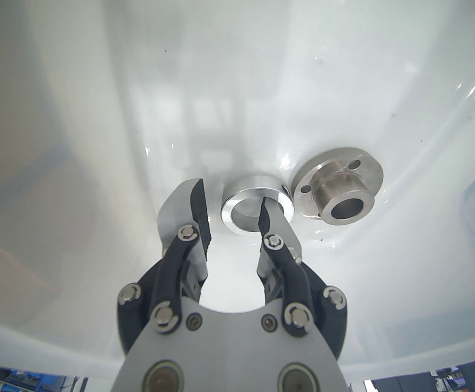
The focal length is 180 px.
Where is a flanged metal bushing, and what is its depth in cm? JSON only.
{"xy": [335, 188], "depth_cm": 9.7}
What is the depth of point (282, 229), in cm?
9.8
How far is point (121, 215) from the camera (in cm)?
14.5
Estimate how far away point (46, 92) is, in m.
0.083
